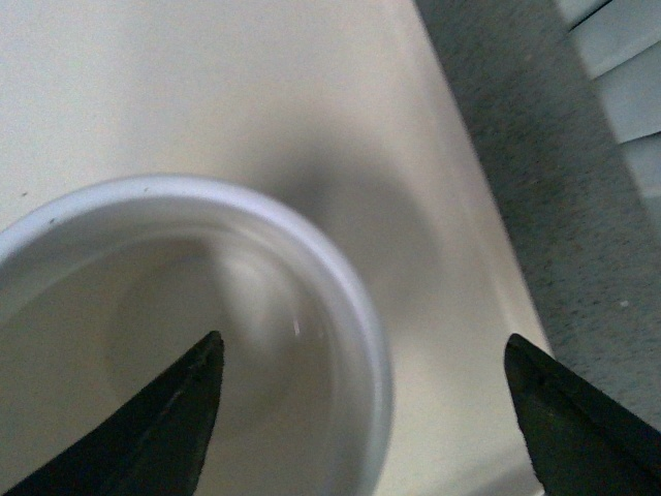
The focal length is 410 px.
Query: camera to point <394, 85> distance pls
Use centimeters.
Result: 19.7 cm
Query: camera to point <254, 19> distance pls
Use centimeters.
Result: 18.5 cm
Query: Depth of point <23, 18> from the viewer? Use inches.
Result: 6.3 in
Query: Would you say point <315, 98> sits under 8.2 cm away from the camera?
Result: no
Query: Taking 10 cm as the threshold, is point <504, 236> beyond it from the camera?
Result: yes
